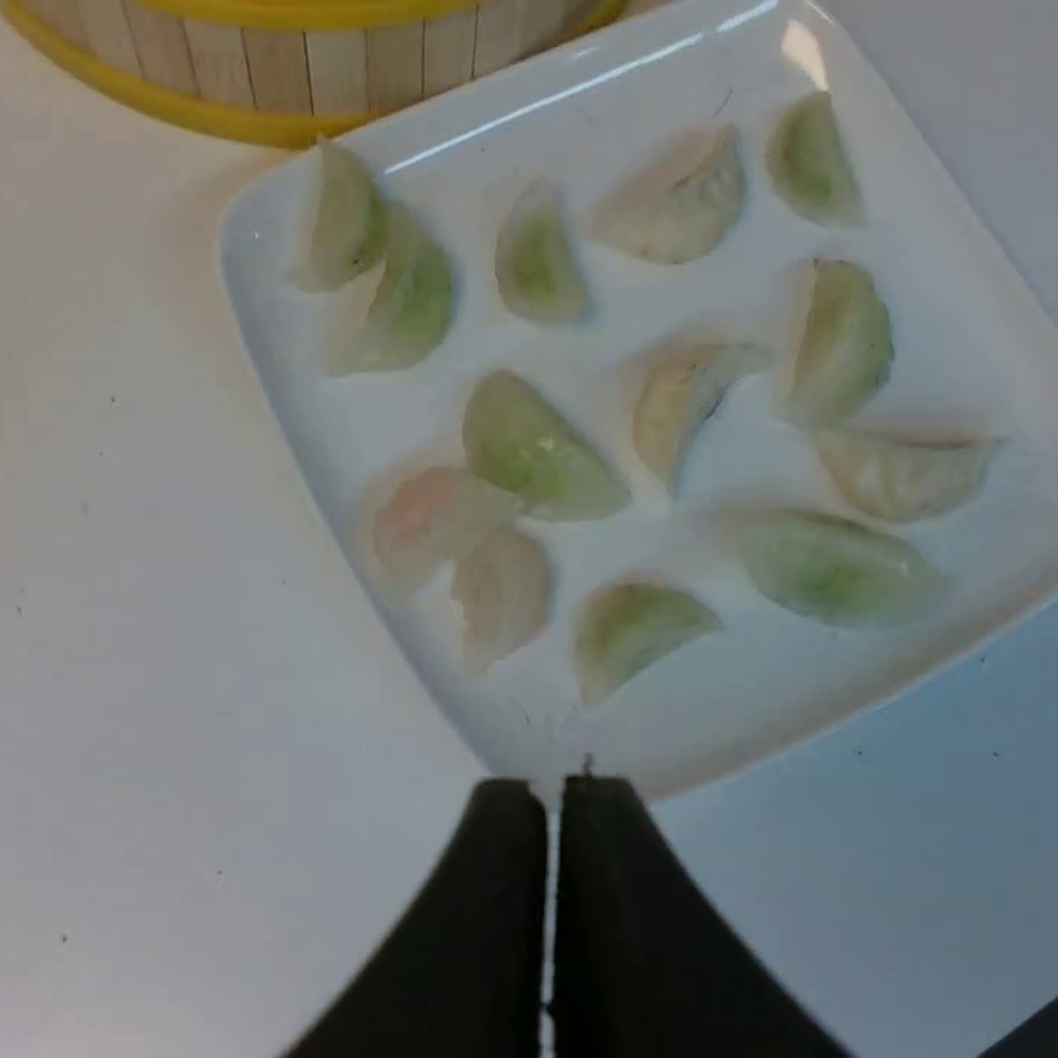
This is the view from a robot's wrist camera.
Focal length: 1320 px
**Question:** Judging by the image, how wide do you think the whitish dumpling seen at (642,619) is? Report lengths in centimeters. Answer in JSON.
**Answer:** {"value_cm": 3.8}

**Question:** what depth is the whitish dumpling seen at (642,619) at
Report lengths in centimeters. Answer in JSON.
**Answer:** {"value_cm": 38.5}

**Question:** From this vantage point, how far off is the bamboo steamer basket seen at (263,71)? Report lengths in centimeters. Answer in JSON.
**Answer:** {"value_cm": 40.5}

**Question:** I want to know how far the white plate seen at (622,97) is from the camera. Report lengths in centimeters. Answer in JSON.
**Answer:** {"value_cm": 45.1}

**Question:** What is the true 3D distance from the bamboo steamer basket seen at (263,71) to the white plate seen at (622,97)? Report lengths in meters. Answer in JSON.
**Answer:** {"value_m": 0.121}

